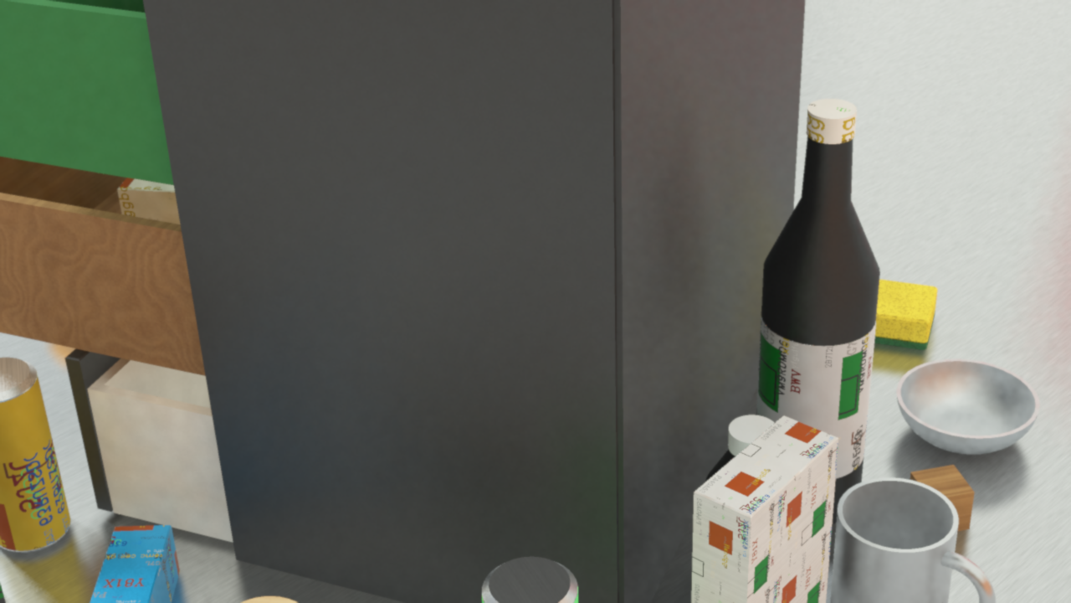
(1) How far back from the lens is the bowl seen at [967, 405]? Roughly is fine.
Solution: 125 cm or so.
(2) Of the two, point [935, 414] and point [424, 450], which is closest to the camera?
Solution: It's point [424, 450].
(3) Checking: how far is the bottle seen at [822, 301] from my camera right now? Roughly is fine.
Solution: The bottle seen at [822, 301] sits about 104 cm away.
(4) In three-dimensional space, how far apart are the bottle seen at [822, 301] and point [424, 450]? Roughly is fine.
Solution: Roughly 27 cm.
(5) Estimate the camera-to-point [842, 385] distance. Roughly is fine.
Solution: The camera is 108 cm from point [842, 385].
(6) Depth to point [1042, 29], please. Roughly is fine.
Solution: That's 189 cm.
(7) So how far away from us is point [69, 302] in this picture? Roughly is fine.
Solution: Maybe 108 cm.
